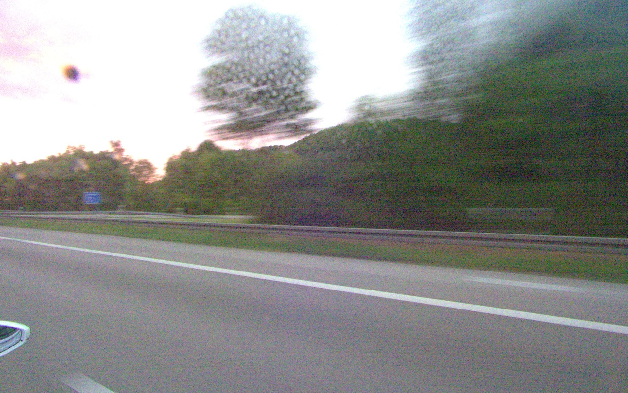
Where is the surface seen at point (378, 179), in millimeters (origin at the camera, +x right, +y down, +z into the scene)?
(2632, -919, 13236)

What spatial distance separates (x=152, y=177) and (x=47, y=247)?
1742 inches

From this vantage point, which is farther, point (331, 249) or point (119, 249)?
point (119, 249)

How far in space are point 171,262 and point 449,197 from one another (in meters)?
9.59

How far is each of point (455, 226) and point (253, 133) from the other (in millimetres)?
12686

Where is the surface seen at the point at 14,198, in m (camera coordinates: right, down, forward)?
(-56.90, -0.66, 61.00)

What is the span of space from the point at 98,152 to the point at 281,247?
59.6m

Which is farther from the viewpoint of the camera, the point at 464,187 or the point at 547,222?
the point at 464,187

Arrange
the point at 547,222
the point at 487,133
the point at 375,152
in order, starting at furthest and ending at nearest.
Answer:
the point at 375,152, the point at 487,133, the point at 547,222

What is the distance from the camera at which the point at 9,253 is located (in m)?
10.1

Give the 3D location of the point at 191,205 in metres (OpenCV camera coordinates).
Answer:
(-18.56, 0.46, 48.40)

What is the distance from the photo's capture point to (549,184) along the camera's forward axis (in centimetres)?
1069

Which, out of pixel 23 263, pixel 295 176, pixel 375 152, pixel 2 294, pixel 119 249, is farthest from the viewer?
pixel 295 176

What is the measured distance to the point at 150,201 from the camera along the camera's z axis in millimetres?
51778

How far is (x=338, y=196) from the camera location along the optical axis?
47.4ft

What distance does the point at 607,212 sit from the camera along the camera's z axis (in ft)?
31.7

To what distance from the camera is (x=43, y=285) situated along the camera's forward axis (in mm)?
6082

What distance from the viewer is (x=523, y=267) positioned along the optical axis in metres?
7.39

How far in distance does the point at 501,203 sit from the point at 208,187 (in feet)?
163

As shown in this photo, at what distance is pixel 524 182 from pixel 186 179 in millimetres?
47404

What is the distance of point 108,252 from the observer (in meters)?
10.4

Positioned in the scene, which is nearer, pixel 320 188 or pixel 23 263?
pixel 23 263

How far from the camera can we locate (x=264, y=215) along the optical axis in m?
16.0
